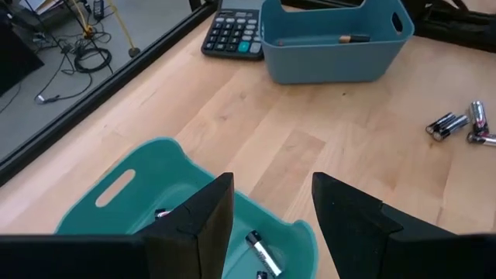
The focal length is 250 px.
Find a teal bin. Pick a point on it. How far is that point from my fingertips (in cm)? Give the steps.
Where the fingertips would meet: pixel (273, 185), depth ≈ 11.0 cm
Teal bin: pixel (307, 56), depth ≈ 34.2 cm
Ahead = object depth − fingertip depth = 34.2 − 11.0 = 23.2 cm
Right of the fingertips ≈ 6.8 cm
Down from the fingertips ≈ -13.5 cm
Straight-line distance = √(ahead² + right² + down²) = √(23.2² + 6.8² + (-13.5)²) = 27.7 cm
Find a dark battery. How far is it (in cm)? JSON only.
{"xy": [476, 108], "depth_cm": 32.7}
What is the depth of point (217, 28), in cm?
47.0
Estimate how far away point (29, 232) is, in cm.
30.1
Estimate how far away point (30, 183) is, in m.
0.341
